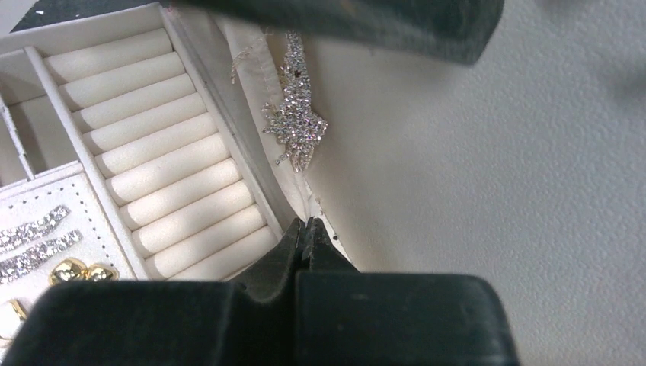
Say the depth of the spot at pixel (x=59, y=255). Roughly 13.8 centimetres
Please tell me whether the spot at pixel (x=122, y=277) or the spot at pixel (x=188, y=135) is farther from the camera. The spot at pixel (x=188, y=135)
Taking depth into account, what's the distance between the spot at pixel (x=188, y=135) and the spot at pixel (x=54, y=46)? Roughly 7.4 centimetres
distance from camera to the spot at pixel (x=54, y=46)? Roughly 15.8 centimetres
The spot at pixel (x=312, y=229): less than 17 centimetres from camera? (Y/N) Y
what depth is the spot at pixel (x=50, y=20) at Roughly 15.8 centimetres
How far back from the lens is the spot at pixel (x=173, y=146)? Roughly 16.5 centimetres
